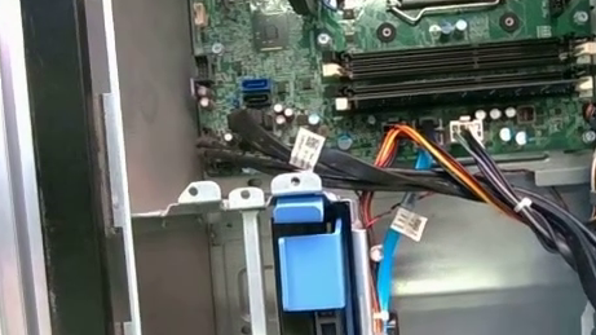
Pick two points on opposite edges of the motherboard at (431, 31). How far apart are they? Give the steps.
True span ≈ 24.6 cm
Opposite edges: (191, 31), (591, 31)
Apparent span = 591 - 191 = 400 px
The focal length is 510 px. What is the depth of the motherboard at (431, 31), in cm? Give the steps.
Depth = focal length * true span / apparent span = 510 * 24.6 / 400 = 31.4 cm
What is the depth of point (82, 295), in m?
0.164
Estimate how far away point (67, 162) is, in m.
0.163
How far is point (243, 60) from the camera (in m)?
0.317
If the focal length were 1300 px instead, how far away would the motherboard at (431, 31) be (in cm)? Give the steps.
Depth = focal length * true span / apparent span = 1300 * 24.6 / 400 = 80.0 cm
